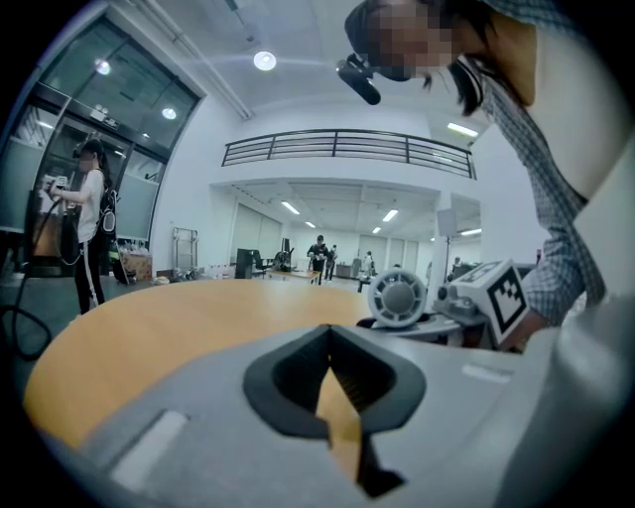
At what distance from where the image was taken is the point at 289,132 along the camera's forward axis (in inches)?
95.47

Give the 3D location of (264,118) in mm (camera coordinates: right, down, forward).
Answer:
(-1292, -3117, 2628)

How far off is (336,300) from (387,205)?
341.5 cm

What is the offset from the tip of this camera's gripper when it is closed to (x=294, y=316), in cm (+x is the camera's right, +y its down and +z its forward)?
(-7.5, 10.6, 25.3)

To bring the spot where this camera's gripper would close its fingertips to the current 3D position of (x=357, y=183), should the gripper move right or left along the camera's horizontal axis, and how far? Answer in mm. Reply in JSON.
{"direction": "right", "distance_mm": 567}

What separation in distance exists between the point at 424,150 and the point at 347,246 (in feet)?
10.534

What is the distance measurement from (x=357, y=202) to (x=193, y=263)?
12.262ft

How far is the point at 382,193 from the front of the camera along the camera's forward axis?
2.892 metres

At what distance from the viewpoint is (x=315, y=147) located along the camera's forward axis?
2.386 m

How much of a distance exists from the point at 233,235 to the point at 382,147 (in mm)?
3840

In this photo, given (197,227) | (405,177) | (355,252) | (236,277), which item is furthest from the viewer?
(355,252)

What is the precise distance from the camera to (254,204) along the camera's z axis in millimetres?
4160

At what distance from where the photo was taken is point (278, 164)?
233.1cm

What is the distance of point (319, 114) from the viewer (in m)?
2.380

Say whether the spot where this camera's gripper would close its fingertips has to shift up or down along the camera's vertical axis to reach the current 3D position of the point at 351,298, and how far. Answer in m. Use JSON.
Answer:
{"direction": "down", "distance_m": 0.131}

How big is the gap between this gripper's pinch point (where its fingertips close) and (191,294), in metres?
0.458

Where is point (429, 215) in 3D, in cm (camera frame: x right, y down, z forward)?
(283.3, -99.0, 334.9)

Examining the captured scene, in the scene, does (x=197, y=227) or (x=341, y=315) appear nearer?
(x=341, y=315)

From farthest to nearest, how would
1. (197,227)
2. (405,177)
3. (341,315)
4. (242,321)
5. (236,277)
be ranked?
(236,277)
(197,227)
(405,177)
(341,315)
(242,321)

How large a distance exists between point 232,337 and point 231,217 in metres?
3.967

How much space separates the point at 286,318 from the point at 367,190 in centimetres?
311.9

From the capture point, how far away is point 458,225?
10.864 ft

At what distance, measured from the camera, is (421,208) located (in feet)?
10.315

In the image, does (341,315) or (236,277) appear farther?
(236,277)

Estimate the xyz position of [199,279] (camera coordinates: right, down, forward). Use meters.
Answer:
(-2.273, 0.486, 2.356)

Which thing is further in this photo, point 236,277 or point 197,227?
point 236,277

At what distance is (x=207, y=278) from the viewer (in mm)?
2540
